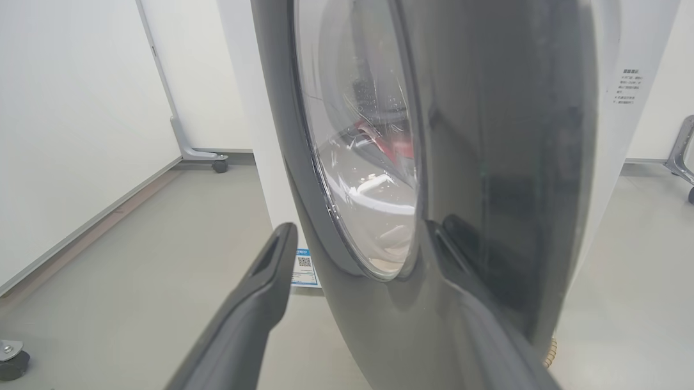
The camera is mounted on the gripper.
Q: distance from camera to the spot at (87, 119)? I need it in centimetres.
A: 80.4 centimetres
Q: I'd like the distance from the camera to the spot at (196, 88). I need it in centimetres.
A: 102.0 centimetres
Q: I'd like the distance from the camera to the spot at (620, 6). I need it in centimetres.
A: 33.2 centimetres
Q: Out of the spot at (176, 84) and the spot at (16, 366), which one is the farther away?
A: the spot at (176, 84)
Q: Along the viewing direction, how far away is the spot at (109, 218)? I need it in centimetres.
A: 88.0 centimetres
